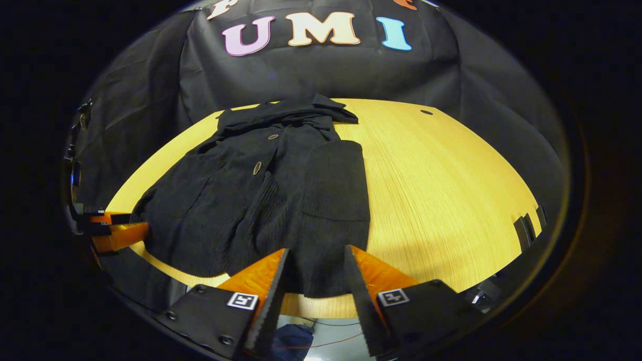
Distance of the garment at pixel (272, 197) from the lens (inches)? Roughly is fine. Leave out the unit. 7
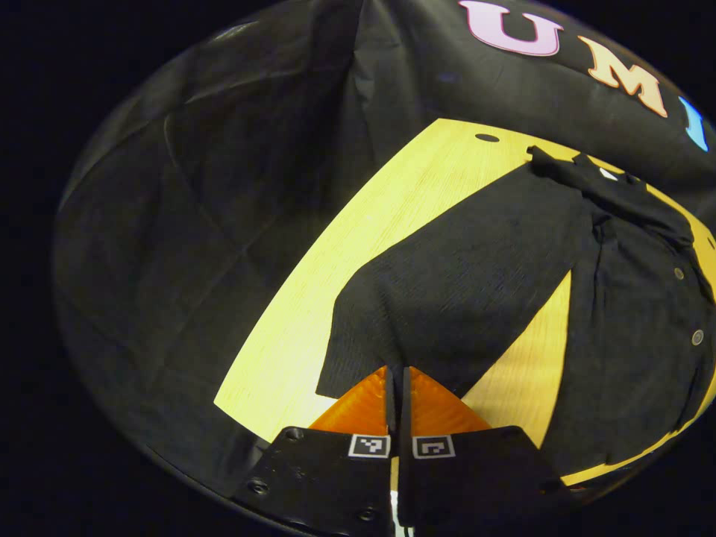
Distance of pixel (215, 185) from the lens (inches)? Roughly is fine. Leave out the unit. 13
